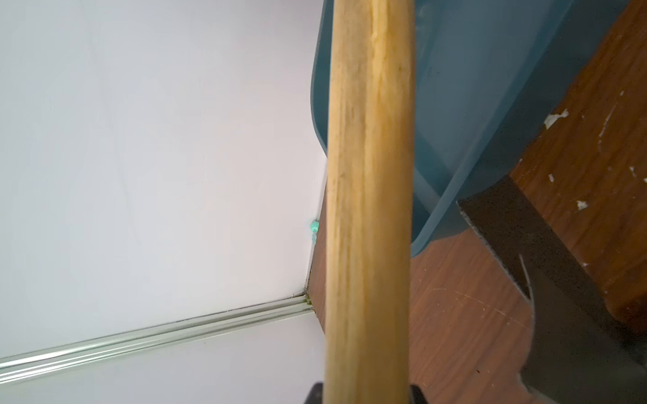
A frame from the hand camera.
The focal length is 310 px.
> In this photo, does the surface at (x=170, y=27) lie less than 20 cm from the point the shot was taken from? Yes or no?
no
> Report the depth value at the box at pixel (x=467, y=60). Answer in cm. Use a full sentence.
Relative to the camera, the box at pixel (x=467, y=60) sits at a depth of 23 cm.
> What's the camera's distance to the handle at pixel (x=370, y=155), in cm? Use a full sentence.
The camera is separated from the handle at pixel (x=370, y=155) by 8 cm.
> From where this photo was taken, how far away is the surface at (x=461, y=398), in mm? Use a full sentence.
From the viewpoint of this photo, the surface at (x=461, y=398) is 257 mm away.
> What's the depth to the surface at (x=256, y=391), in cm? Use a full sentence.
The range from the camera to the surface at (x=256, y=391) is 55 cm.
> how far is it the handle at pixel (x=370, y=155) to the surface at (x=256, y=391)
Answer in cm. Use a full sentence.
The Euclidean distance from the handle at pixel (x=370, y=155) to the surface at (x=256, y=391) measures 59 cm.
